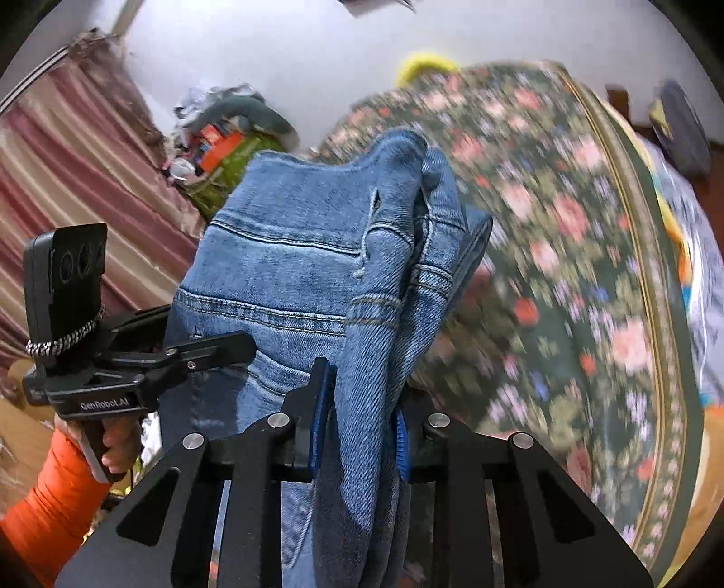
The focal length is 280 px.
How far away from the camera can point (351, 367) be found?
3.53 inches

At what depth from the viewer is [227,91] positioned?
116.0 cm

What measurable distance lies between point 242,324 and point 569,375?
0.825 ft

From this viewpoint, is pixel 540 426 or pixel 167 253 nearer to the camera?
pixel 540 426

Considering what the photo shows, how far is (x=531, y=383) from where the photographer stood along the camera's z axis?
18.9cm

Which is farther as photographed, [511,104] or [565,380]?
[511,104]

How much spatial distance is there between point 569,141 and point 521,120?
0.096m

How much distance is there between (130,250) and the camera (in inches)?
49.21

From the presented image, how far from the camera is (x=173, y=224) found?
151.3 cm

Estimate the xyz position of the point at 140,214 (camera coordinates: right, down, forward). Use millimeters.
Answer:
(-1326, -535, 1295)

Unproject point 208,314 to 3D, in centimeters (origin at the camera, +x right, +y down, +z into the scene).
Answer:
(-8.7, 0.8, 15.1)

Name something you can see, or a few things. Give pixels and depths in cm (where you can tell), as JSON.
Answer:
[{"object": "jeans", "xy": [308, 272], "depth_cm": 14.0}, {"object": "bed", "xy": [566, 249], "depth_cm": 23.8}, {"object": "striped curtain", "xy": [77, 181]}]

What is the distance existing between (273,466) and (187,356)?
3.91 inches

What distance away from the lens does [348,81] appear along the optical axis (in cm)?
111.3

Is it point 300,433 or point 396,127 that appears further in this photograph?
point 396,127

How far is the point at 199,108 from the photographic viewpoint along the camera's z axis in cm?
118.6

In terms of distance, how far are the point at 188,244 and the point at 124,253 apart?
1.463ft

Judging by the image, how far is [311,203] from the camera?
0.501ft
